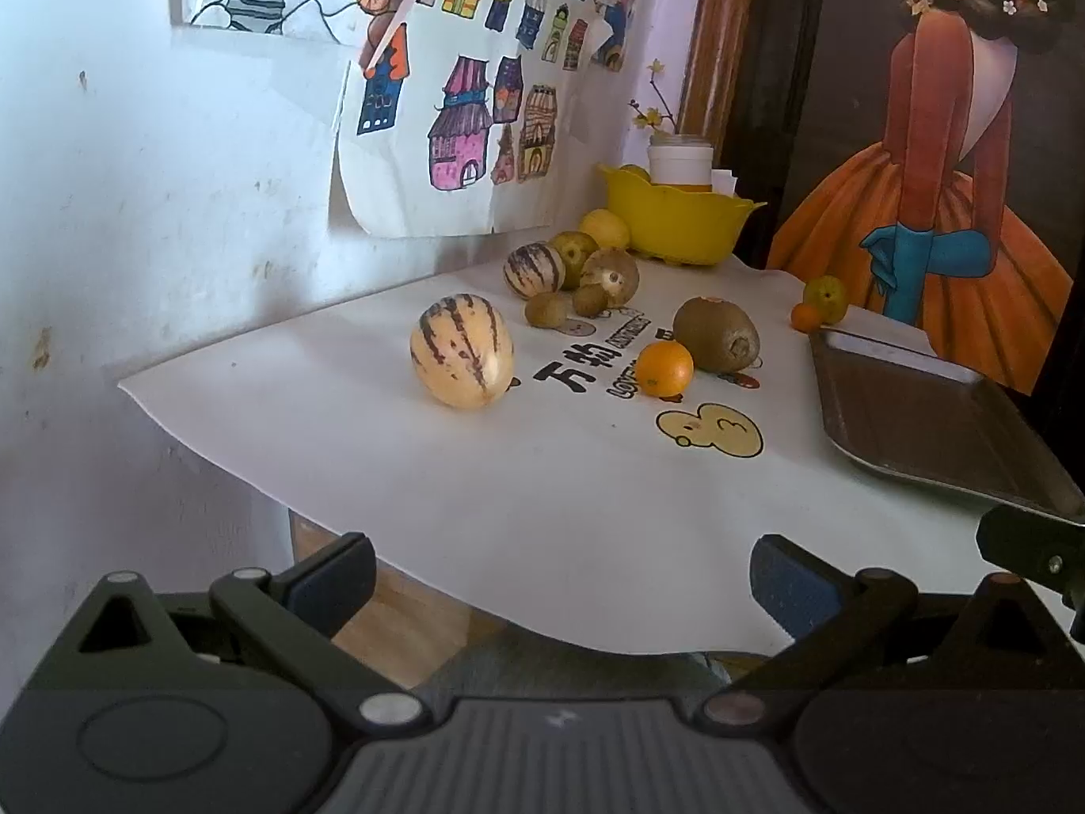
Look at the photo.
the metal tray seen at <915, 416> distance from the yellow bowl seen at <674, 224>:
375 mm
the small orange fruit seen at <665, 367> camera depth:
333 mm
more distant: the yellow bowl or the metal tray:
The yellow bowl
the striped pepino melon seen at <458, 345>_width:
47 mm
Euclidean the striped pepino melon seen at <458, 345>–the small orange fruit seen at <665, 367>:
129 mm
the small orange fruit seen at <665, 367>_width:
34 mm
